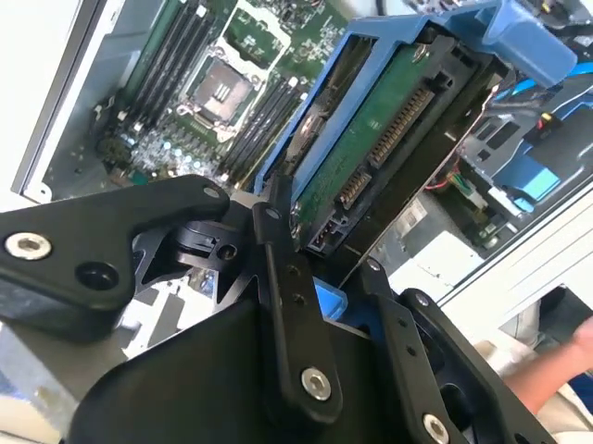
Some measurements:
Which sits in front relative to the camera, the disk at (389, 139) or the spot at (289, 400)? Reply in plain English.
Looking at the disk at (389, 139) and the spot at (289, 400), the camera sits closer to the spot at (289, 400).
Distance between the disk at (389, 139) and the spot at (73, 37) please
Reply in plain English.
The spot at (73, 37) lies at a distance from the disk at (389, 139) of about 27.8 centimetres.
How far back from the lens is the spot at (535, 59)? Reply in plain English.
From the lens, the spot at (535, 59) is about 8.9 centimetres away.
How far is the spot at (223, 238) from where the picture was taken? Reply in plain English.
The picture puts the spot at (223, 238) at a depth of 11.0 centimetres.
What distance separates the spot at (73, 37) from the camera? Reply in plain English.
The spot at (73, 37) sits 27.4 centimetres from the camera.
Say which is nearer to the lens: the spot at (438, 49) or the spot at (314, 431). Reply in plain English.
Of the two, the spot at (438, 49) and the spot at (314, 431), the one nearest the camera is the spot at (314, 431).
How far does the camera sit from the spot at (414, 18)? Reply in plain English.
The range from the camera to the spot at (414, 18) is 11.8 centimetres.
